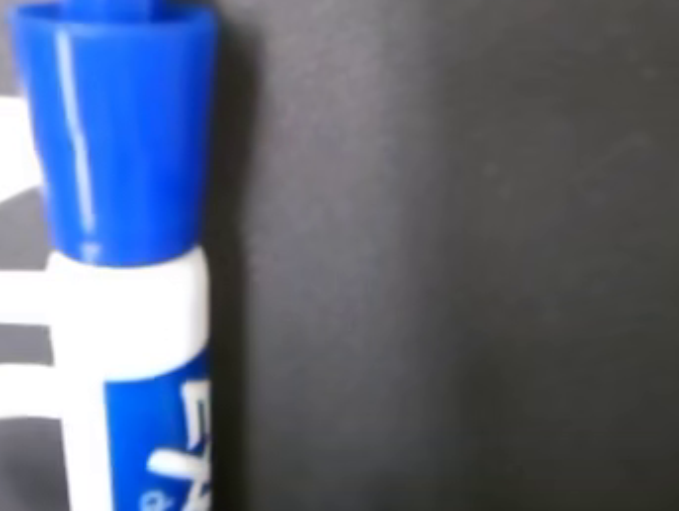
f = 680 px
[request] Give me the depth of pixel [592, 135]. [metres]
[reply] 0.081 metres
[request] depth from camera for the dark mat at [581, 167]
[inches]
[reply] 3.3 inches
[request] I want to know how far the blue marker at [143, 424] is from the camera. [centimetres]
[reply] 7.0 centimetres
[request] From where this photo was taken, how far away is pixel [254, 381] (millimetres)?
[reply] 91 millimetres
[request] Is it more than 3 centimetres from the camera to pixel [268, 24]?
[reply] Yes
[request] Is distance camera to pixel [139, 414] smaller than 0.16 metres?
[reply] Yes
